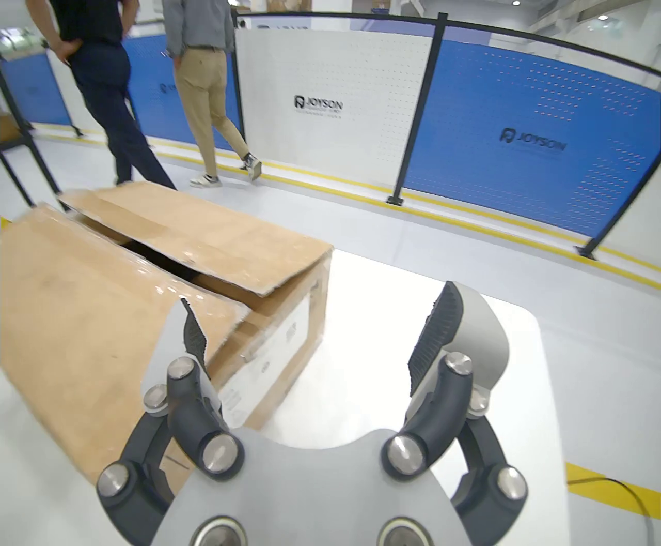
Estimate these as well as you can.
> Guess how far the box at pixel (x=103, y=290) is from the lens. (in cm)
20.3 cm
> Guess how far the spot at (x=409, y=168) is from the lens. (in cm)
191.4 cm
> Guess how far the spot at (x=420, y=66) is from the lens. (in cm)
149.7 cm
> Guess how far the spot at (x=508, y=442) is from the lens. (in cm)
29.4 cm
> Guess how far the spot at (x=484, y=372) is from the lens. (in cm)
7.9 cm
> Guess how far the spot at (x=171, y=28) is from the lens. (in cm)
124.1 cm
